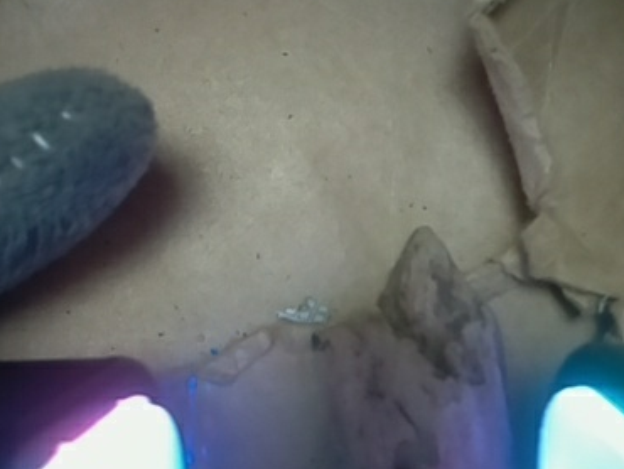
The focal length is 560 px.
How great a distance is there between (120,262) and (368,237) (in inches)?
1.31

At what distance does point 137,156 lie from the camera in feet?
0.202

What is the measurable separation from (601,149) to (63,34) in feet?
0.257

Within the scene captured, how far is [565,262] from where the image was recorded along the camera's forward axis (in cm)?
7.4

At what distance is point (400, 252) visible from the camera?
0.255 ft

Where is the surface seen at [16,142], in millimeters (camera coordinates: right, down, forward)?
(-30, -9, 56)

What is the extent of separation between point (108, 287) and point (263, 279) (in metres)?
0.020

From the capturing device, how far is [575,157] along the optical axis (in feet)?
0.252

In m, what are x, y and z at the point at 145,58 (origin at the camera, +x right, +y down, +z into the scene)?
(-0.023, -0.025, 0.077)

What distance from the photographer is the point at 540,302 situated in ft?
0.254

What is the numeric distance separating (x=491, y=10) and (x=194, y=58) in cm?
4.1

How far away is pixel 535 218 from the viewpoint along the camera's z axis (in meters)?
0.074

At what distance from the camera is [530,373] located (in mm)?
76

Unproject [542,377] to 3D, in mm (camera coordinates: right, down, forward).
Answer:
(32, 20, 77)

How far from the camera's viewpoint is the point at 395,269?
0.251 feet

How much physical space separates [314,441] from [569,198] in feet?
0.159

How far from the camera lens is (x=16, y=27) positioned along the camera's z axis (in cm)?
7.6
